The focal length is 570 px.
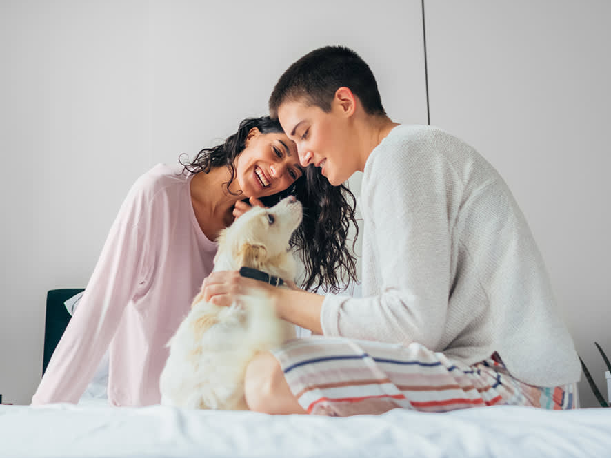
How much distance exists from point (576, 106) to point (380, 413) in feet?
5.94

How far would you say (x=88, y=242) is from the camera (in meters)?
2.23

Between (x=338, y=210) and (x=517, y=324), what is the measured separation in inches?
32.7

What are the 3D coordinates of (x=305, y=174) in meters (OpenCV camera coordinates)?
(0.00, -0.15, 1.60)

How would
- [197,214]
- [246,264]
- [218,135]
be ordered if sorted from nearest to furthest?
[246,264] → [197,214] → [218,135]

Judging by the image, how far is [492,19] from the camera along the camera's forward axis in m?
2.23

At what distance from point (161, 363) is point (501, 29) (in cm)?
176

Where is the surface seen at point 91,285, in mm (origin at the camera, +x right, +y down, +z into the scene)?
(-528, 139, 1402)

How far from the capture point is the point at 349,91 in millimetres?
1212

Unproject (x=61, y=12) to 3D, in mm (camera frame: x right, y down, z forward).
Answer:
(-1061, -939, 2462)

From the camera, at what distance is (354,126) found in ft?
3.99

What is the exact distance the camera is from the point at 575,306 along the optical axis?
2.10 meters

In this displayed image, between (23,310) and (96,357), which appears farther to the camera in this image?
(23,310)

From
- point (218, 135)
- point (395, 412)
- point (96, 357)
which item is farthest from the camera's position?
point (218, 135)

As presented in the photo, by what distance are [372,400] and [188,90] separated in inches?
65.5

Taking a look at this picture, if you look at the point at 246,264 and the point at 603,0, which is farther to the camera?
the point at 603,0

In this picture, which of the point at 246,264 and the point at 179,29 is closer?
the point at 246,264

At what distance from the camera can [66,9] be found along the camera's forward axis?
2460 millimetres

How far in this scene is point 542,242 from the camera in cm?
212

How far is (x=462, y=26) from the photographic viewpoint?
2.22 meters

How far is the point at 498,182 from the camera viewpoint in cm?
100

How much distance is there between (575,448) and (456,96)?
1763 millimetres

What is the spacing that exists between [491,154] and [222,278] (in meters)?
1.46
